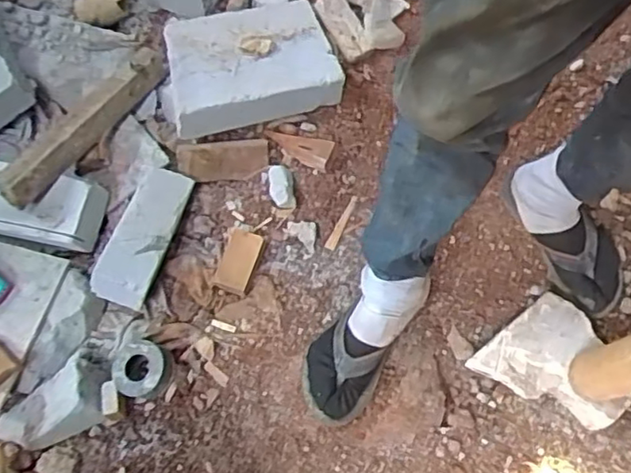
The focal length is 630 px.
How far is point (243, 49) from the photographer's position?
1054 mm

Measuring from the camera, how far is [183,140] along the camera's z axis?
3.461ft

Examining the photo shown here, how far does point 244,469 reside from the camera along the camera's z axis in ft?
3.020

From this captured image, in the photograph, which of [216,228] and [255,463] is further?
[216,228]

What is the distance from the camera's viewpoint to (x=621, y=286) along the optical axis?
986 mm

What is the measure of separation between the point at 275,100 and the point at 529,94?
54.1 centimetres

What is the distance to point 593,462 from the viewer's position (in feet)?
3.014

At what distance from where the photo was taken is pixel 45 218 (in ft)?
3.170

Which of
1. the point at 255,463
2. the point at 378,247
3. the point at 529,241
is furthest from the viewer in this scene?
the point at 529,241

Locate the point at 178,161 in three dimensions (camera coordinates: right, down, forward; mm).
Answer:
(-223, -122, 1037)

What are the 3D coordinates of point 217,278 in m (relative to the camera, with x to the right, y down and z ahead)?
(-0.152, 0.065, 0.991)

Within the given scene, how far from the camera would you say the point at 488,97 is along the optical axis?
1.815 feet

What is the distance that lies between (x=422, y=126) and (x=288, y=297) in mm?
471

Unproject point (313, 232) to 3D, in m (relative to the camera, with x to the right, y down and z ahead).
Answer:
(-0.004, -0.007, 1.037)

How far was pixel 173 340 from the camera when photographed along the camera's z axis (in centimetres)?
97.4

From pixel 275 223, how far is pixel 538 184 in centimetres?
41.6

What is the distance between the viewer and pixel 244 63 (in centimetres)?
104.7

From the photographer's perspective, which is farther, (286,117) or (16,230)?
(286,117)

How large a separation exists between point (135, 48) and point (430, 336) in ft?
2.237

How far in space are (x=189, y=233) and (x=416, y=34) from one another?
1.814 ft

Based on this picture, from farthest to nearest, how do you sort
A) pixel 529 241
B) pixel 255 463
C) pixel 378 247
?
1. pixel 529 241
2. pixel 255 463
3. pixel 378 247

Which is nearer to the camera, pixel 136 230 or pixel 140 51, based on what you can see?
pixel 136 230

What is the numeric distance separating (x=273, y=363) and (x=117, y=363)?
22.7 centimetres
